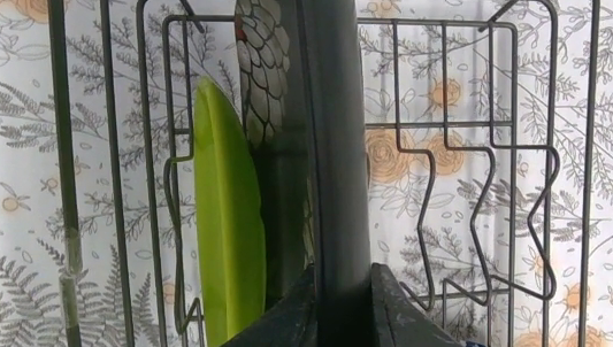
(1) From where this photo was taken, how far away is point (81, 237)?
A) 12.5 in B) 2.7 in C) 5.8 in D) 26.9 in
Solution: A
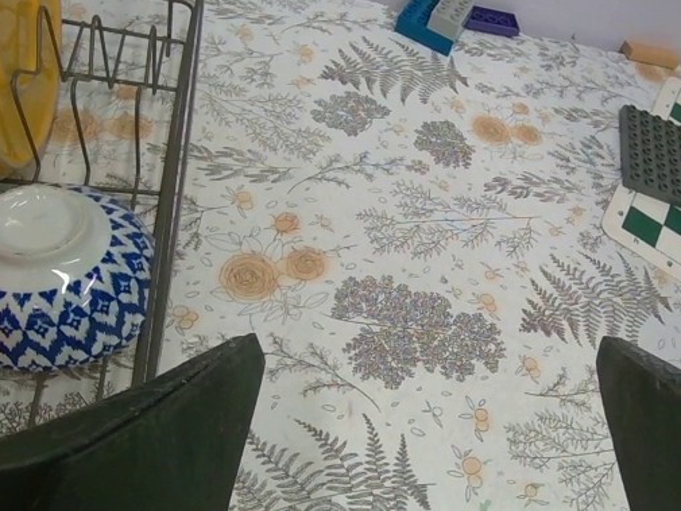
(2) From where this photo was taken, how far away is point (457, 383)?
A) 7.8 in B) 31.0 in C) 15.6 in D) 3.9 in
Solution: C
